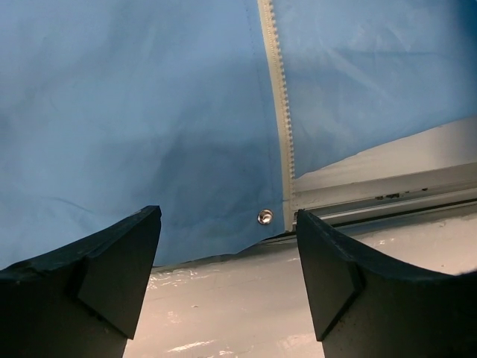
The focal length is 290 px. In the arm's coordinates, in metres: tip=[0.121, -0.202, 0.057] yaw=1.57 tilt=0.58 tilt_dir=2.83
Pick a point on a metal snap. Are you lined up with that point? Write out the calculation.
Metal snap: pixel (264, 216)
Spot straight below the gripper: (218, 191)
Error right in the picture: about 0.030 m
Error up in the picture: about -0.020 m
Picture right, in the arm's axes = (cos(yaw), sin(yaw)) = (cos(1.57), sin(1.57)) = (0.001, 1.000)
Picture up, in the arm's axes = (-sin(yaw), cos(yaw)) = (-1.000, 0.001)
Move = error right * picture right + error up * picture up = 0.030 * (0.001, 1.000) + (-0.020) * (-1.000, 0.001) = (0.020, 0.030) m
Target = tip + move = (0.121, -0.202) + (0.020, 0.030) = (0.141, -0.172) m
Length of the move = sqrt(0.020^2 + 0.030^2) = 0.036 m
Lined up (within 0.02 m)? 0.036 >= 0.02, so no
